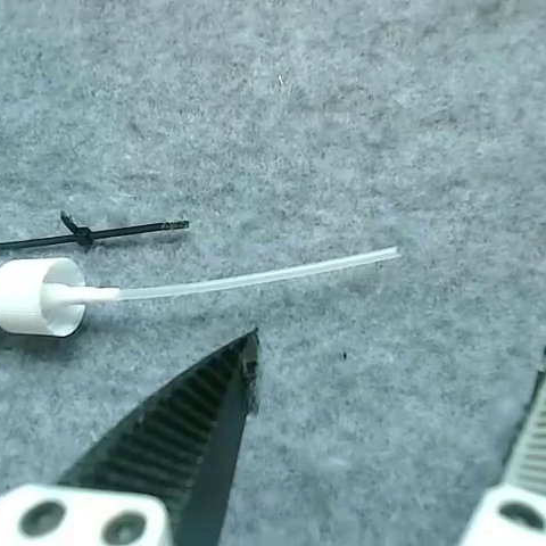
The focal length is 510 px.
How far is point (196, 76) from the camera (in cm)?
17.0
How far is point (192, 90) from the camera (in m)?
0.169
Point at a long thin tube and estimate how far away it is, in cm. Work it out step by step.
Location: (383, 255)
Endpoints: (117, 298), (398, 254)
Size in pixels = √((398 - 117)² + (298 - 254)²) = 284 px
Physical size ≈ 8.5 cm
Distance from the camera = focal length · physical size / size in pixels = 510 · 8.5 / 284 = 15.3 cm
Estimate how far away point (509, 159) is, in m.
0.151
